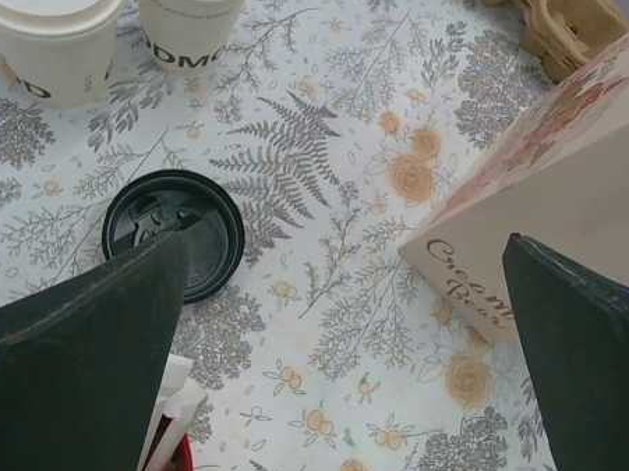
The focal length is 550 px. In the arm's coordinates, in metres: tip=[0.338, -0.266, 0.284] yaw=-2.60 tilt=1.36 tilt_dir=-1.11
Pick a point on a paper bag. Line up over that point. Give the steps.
Paper bag: pixel (590, 174)
Spot straight below the gripper: (215, 369)
Offset right in the picture ~ 0.158 m
Offset up in the picture ~ 0.080 m
Picture right, in the arm's axes = (cos(yaw), sin(yaw)) = (cos(-2.60), sin(-2.60)) = (-0.857, -0.516)
Picture up, in the arm's axes = (-sin(yaw), cos(yaw)) = (0.516, -0.857)
Move = offset right * picture right + offset up * picture up = 0.158 * (-0.857, -0.516) + 0.080 * (0.516, -0.857) = (-0.094, -0.150) m
Goal = tip + move = (0.338, -0.266) + (-0.094, -0.150) = (0.244, -0.416) m
Length of the move = sqrt((-0.094)**2 + (-0.150)**2) = 0.177 m
Lined up before moving (within 0.02 m)? 0.177 >= 0.02, so no
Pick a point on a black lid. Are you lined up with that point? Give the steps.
Black lid: pixel (169, 199)
Spot straight below the gripper: (215, 369)
Offset right in the picture ~ -0.047 m
Offset up in the picture ~ 0.108 m
Picture right, in the arm's axes = (cos(yaw), sin(yaw)) = (cos(-2.60), sin(-2.60)) = (-0.857, -0.516)
Picture up, in the arm's axes = (-sin(yaw), cos(yaw)) = (0.516, -0.857)
Move = offset right * picture right + offset up * picture up = -0.047 * (-0.857, -0.516) + 0.108 * (0.516, -0.857) = (0.096, -0.068) m
Goal = tip + move = (0.338, -0.266) + (0.096, -0.068) = (0.434, -0.334) m
Length of the move = sqrt(0.096**2 + (-0.068)**2) = 0.118 m
Lined up (within 0.02 m)? 0.118 >= 0.02, so no
